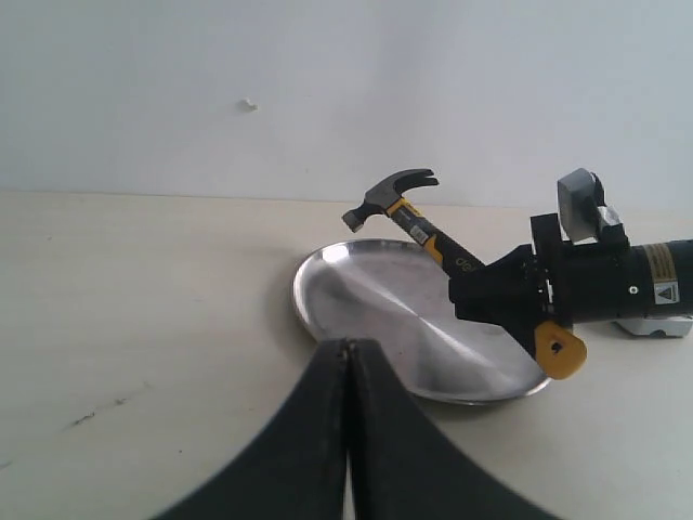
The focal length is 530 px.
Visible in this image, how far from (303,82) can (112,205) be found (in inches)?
10.54

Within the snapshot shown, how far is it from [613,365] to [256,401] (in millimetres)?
345

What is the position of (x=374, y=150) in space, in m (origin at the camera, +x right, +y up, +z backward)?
(0.040, 0.118, -0.729)

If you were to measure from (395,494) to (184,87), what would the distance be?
2.005 ft

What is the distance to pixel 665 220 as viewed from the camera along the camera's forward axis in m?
0.94

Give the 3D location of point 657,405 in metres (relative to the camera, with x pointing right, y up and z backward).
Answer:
(0.274, -0.149, -0.471)

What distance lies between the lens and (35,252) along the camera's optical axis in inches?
20.06

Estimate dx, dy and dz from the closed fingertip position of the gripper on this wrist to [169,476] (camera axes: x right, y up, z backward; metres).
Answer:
(-0.108, -0.113, -0.206)

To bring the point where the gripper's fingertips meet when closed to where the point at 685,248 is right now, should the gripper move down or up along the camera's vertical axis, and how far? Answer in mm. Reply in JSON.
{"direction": "up", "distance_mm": 24}

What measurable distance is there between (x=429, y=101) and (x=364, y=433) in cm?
67.7

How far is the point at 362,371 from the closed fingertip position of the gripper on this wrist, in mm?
22

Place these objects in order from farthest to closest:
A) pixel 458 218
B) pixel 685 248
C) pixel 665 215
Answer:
pixel 665 215 → pixel 458 218 → pixel 685 248

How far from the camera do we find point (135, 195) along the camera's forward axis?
0.66 metres

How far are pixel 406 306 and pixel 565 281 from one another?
0.688ft

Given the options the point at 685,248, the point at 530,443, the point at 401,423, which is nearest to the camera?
the point at 401,423

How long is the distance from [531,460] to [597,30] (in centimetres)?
60.6

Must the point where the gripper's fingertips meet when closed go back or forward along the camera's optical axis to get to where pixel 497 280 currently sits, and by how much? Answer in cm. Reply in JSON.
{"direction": "forward", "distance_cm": 26.0}

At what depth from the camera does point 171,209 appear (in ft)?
2.10

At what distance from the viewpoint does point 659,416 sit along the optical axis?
458mm

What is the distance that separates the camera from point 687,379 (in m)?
0.52

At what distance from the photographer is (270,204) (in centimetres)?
70.4

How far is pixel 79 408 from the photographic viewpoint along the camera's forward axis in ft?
1.17

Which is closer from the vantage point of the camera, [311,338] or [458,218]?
[311,338]

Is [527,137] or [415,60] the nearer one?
[415,60]

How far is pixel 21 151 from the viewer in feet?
1.94

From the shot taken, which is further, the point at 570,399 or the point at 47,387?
the point at 570,399

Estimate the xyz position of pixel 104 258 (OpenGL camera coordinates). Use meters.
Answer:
(-0.234, -0.022, -0.521)
